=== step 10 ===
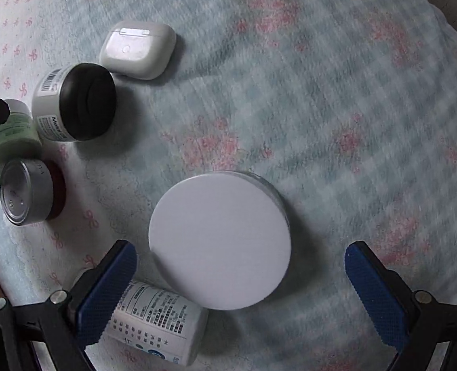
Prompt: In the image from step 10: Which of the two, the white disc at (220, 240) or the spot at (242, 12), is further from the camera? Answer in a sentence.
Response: The spot at (242, 12), it's more distant.

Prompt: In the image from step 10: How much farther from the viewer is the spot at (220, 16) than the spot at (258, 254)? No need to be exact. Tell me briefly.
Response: About 4 centimetres.

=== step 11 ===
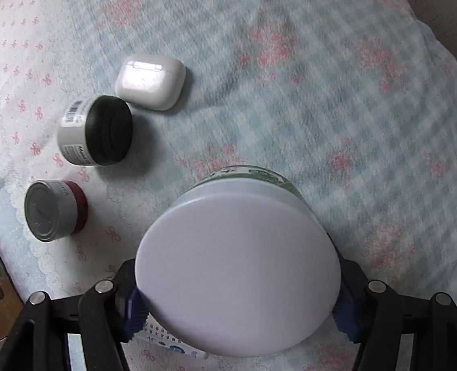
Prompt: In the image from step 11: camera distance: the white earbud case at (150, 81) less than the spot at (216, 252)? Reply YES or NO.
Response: NO

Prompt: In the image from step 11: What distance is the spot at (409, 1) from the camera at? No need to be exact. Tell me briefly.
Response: Roughly 16 centimetres from the viewpoint.

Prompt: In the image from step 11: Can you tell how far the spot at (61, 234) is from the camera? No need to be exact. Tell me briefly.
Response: 17 centimetres from the camera.

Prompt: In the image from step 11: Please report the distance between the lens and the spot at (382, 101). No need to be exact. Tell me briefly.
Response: Looks like 16 centimetres.

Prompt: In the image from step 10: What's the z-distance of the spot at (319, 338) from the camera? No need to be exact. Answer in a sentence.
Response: That's 15 centimetres.

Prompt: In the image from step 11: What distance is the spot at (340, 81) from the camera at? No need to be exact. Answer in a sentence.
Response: I'd say 17 centimetres.

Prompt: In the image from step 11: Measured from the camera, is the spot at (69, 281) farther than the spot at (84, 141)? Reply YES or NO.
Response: YES

